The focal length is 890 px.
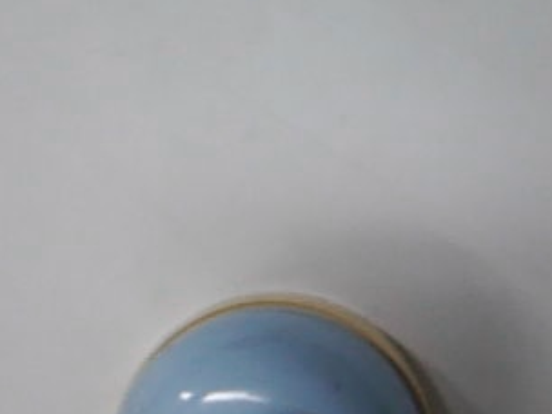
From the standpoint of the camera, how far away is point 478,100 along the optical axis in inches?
7.25

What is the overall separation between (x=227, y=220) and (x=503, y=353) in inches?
2.45

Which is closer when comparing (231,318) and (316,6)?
(231,318)

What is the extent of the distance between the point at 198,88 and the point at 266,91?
14 millimetres

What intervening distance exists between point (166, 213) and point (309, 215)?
3.0 cm

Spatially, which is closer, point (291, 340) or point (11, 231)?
point (291, 340)

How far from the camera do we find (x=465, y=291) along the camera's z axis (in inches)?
7.14

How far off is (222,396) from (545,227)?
3.04 inches

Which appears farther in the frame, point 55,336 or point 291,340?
point 55,336

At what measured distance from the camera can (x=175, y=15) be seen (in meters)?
0.190

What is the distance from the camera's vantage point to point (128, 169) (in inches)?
7.42

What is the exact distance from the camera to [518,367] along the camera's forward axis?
0.588 feet

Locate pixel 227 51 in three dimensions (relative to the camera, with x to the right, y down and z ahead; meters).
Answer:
(-0.010, -0.032, 0.189)

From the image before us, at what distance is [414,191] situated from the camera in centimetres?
18.4

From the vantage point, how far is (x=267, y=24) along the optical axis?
0.189 meters

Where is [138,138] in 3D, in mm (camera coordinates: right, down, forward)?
(-29, -14, 189)

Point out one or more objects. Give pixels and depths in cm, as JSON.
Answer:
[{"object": "bell", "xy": [329, 393], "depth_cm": 14.7}]

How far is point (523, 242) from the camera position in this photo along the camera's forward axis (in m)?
0.181
